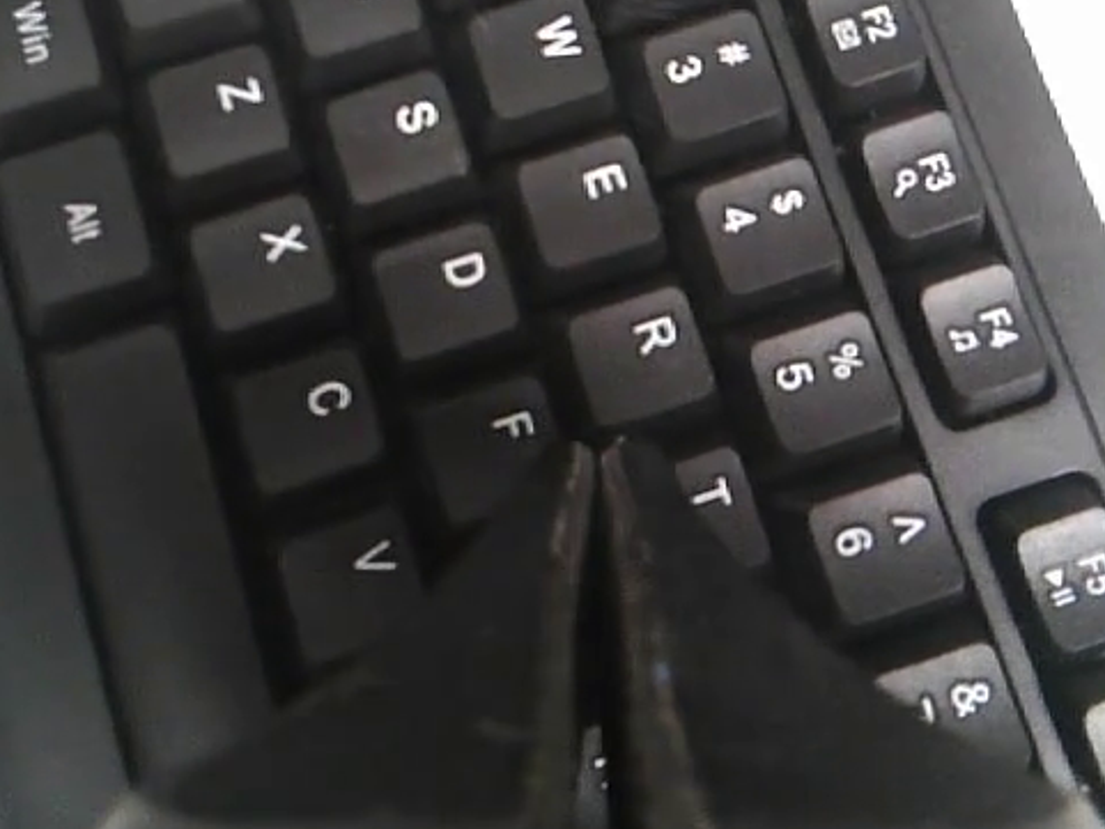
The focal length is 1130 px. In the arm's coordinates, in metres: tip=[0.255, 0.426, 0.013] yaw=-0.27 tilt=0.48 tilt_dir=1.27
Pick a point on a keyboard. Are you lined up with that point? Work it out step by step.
Keyboard: at (350, 134)
Going straight down, the gripper lands at: (594, 575)
Offset right in the image ≈ -0.028 m
Offset up in the image ≈ 0.050 m
Image right, in the arm's axes = (cos(yaw), sin(yaw)) = (cos(-0.27), sin(-0.27)) = (0.964, -0.267)
Image up, in the arm's axes = (-sin(yaw), cos(yaw)) = (0.267, 0.964)
Move = offset right × image right + offset up × image up = -0.028 × (0.964, -0.267) + 0.050 × (0.267, 0.964) = (-0.014, 0.056) m
New position = tip + move = (0.255, 0.426) + (-0.014, 0.056) = (0.241, 0.482) m
Length of the move = √((-0.014)² + 0.056²) = 0.058 m
Lined up (within 0.02 m)? 0.058 ≥ 0.02, so no
